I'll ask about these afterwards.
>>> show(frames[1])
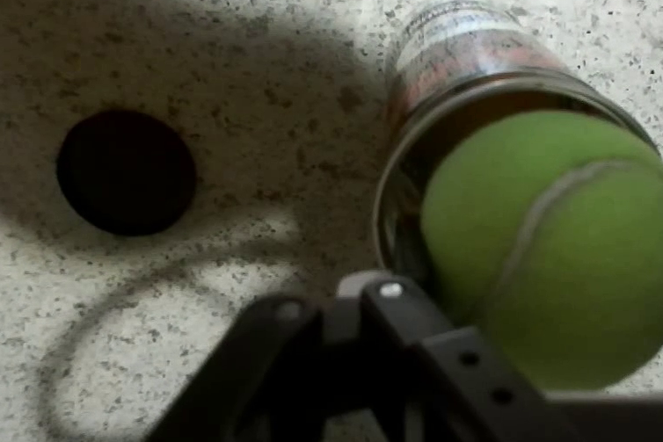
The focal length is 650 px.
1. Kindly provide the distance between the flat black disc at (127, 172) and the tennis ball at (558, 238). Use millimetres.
316 mm
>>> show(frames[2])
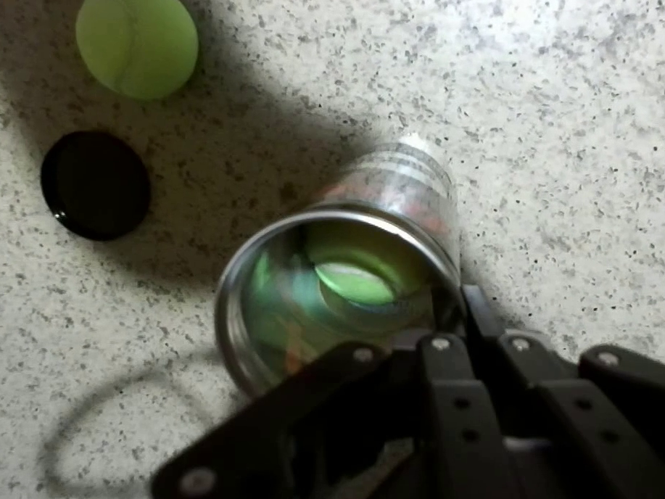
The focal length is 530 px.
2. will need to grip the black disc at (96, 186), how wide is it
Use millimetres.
78 mm
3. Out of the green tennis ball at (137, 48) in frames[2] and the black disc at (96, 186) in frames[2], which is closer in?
The green tennis ball
